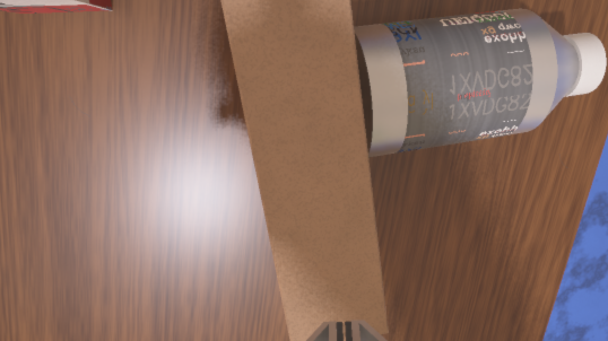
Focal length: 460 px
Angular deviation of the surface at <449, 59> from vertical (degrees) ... 64
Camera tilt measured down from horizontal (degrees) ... 73
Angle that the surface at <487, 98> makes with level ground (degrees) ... 10
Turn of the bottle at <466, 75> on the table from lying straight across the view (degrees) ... 7
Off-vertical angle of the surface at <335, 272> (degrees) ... 90
